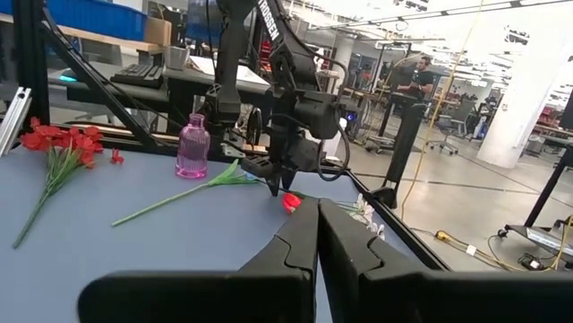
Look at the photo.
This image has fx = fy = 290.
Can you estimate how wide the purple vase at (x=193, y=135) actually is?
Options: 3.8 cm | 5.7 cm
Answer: 5.7 cm
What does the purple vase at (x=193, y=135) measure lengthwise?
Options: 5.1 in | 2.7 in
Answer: 5.1 in
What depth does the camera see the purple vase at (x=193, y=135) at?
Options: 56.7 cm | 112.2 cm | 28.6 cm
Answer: 56.7 cm
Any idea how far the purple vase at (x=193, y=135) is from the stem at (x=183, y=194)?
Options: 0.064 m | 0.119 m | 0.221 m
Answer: 0.119 m
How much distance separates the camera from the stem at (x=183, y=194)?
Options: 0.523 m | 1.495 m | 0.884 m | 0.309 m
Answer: 0.523 m
